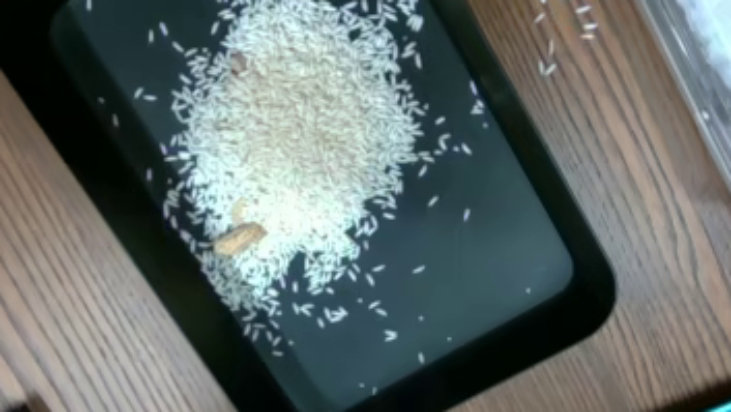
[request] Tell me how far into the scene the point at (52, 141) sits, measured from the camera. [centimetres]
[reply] 34.3 centimeters
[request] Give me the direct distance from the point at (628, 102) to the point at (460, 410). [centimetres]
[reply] 17.9 centimeters
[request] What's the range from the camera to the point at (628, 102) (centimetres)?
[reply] 32.7 centimeters
